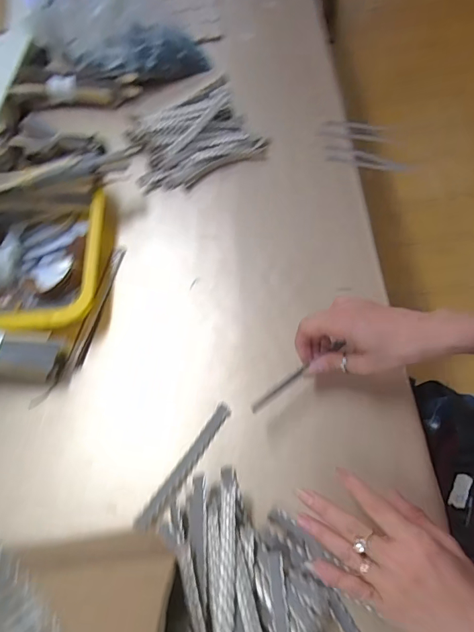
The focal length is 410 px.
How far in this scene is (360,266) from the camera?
1.589 ft

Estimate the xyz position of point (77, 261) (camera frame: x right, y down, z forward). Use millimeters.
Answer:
(-191, -66, 489)

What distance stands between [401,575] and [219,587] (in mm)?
135

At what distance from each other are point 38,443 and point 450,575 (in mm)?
381

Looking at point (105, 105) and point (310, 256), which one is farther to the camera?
point (105, 105)

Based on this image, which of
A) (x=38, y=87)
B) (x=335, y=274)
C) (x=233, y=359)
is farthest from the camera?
(x=38, y=87)

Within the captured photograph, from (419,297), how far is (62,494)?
1.188 meters

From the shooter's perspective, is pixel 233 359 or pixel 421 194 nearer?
pixel 233 359

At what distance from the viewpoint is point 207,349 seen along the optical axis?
1.466 feet

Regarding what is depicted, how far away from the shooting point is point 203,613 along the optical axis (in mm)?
304

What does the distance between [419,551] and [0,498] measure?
37.0 cm

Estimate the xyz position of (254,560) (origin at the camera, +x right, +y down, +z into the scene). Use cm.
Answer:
(1.5, 20.0, 33.3)

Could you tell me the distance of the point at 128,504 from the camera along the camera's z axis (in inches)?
14.90

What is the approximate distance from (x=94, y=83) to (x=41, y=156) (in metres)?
0.162

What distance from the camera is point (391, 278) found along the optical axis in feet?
4.210

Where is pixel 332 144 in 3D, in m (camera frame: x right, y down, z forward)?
(0.138, -0.249, 0.590)

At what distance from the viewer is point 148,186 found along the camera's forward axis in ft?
1.891

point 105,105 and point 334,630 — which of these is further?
point 105,105

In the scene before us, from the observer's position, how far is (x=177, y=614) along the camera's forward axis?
32.4 cm

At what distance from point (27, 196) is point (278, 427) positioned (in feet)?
1.371

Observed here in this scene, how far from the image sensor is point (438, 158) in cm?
150.7

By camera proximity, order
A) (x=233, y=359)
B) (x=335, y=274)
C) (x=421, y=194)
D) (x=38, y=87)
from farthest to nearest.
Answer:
(x=421, y=194) > (x=38, y=87) > (x=335, y=274) > (x=233, y=359)

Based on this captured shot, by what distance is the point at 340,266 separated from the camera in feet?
1.610
